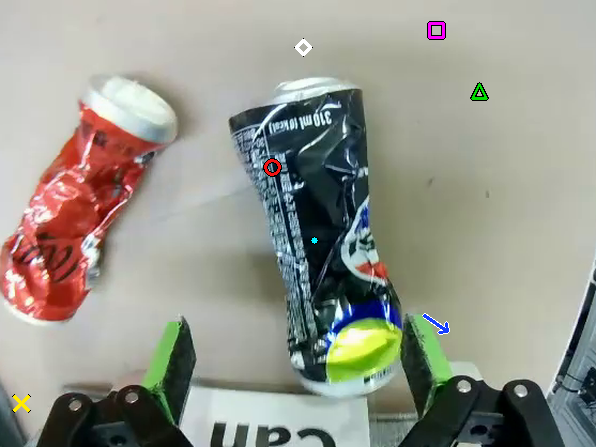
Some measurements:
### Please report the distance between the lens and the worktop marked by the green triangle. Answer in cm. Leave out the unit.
17.2

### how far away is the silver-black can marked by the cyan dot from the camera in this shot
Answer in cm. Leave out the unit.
14.3

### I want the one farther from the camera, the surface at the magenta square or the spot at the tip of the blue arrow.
spot at the tip of the blue arrow

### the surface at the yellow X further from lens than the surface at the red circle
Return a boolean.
true

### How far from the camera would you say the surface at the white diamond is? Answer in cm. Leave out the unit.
17.0

